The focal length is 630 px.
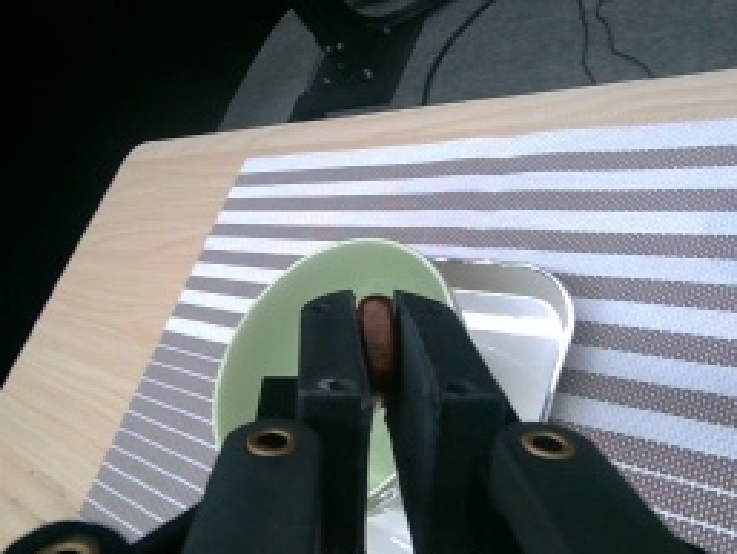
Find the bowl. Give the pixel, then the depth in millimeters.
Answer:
(276, 340), 303 millimeters

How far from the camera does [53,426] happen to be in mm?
467

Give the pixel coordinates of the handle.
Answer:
[371, 337]

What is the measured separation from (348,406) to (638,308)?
229mm

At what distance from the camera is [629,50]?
1.23 meters

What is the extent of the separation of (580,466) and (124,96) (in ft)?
4.48

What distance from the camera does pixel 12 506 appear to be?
44.7 cm

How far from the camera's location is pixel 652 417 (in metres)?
0.25

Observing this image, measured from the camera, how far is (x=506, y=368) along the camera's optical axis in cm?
28.8

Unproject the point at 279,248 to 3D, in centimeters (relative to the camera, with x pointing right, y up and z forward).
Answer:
(-6.1, 1.9, 41.9)

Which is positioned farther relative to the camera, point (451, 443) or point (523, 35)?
point (523, 35)

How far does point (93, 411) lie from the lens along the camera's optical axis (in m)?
0.45

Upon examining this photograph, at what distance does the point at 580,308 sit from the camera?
11.28 inches

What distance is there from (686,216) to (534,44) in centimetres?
120.0

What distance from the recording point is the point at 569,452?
68 mm

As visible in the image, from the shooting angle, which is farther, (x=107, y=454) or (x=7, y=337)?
(x=7, y=337)

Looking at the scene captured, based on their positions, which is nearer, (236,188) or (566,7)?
(236,188)

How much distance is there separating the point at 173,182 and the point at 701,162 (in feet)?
1.34

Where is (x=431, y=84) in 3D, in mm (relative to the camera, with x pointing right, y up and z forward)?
(142, 445, 1480)
